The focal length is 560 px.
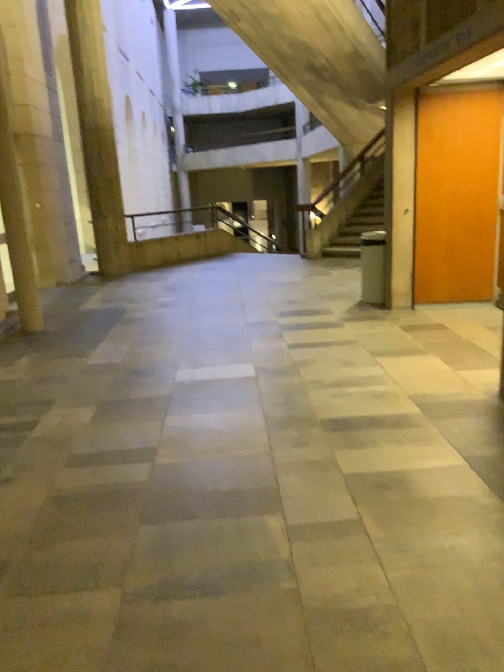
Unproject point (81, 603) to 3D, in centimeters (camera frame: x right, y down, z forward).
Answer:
(-57, 92, 186)

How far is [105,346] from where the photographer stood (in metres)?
4.98

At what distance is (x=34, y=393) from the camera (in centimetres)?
389

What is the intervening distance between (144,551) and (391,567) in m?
0.91

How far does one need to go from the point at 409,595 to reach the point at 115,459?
1618mm

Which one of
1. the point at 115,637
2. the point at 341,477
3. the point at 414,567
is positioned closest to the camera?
the point at 115,637

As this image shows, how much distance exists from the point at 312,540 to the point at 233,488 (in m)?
0.52

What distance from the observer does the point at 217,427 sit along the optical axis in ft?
10.4

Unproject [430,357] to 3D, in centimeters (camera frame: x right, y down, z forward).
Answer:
(136, 22, 424)

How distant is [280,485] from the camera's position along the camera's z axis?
2.53 m

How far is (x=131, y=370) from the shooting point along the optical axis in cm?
430

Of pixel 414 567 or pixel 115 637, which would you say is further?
pixel 414 567

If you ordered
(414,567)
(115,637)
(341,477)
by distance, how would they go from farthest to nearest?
(341,477) → (414,567) → (115,637)

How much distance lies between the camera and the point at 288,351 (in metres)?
4.49

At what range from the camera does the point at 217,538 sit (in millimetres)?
2184

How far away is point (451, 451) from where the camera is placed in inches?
108

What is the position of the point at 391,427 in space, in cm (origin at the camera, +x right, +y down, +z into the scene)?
(77, 54, 306)

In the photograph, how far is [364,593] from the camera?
184cm

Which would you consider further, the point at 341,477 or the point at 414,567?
the point at 341,477

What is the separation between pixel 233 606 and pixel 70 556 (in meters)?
0.69

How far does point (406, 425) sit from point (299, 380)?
95 centimetres

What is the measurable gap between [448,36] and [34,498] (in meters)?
3.82
